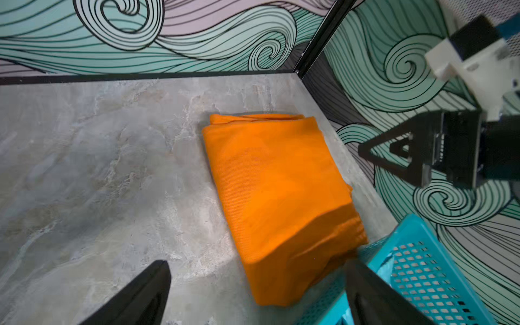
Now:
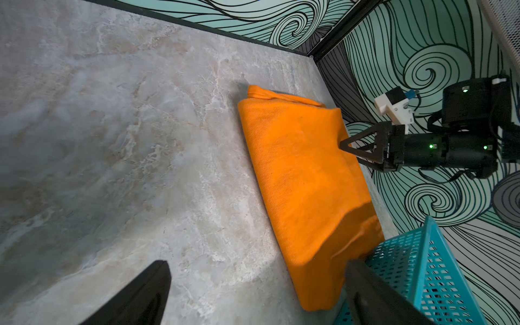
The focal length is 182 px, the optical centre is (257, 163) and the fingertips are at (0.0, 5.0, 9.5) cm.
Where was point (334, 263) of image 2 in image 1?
[297, 263]
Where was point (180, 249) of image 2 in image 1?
[143, 249]
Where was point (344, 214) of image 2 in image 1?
[314, 217]
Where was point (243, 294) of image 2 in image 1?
[196, 287]
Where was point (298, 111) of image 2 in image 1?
[259, 128]
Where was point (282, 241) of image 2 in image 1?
[236, 242]
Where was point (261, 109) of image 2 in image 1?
[218, 133]
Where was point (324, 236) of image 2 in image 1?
[283, 237]
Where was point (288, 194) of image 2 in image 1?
[244, 202]
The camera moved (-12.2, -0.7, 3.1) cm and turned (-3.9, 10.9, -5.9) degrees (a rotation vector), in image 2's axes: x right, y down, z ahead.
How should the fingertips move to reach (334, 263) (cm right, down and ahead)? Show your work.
Same point in image 1: (297, 263)
Lens distortion: small
Without the rotation = (297, 263) rotated by (3.9, -10.9, 5.9) degrees = (252, 247)
Disparity in x = 252 - 334 = -82 px
Pixels from centre = 252 - 257 = -5 px
Depth = (focal length · move right - pixels from centre · move ahead) / disparity = (182 · (-12.2) - (-5) · 3.1) / (-82) = (-2220.4 - (-15.5)) / (-82) = -2204.9 / (-82) = 26.9 cm
Right of the camera ≈ 11.4 cm
Down from the camera ≈ 13.8 cm
From the fingertips = (right, down, depth) - fingertips = (11.4, 13.8, 26.9) - (0.0, 5.0, 9.5) = (11.4, 8.8, 17.4) cm
Between the fingers? no
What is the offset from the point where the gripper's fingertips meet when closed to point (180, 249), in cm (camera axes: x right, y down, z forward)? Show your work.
Same point in image 1: (143, 249)
Lens distortion: small
Without the rotation = (143, 249) rotated by (3.9, -10.9, 5.9) degrees = (83, 231)
Disparity in x = 83 - 180 = -97 px
Pixels from centre = 83 - 257 = -174 px
Depth = (focal length · move right - pixels from centre · move ahead) / disparity = (182 · (-12.2) - (-174) · 3.1) / (-97) = (-2220.4 - (-539.4)) / (-97) = -1681 / (-97) = 17.3 cm
Right of the camera ≈ -7.3 cm
Down from the camera ≈ 7.7 cm
From the fingertips = (right, down, depth) - fingertips = (-7.3, 7.7, 17.3) - (0.0, 5.0, 9.5) = (-7.3, 2.7, 7.8) cm
Between the fingers? no
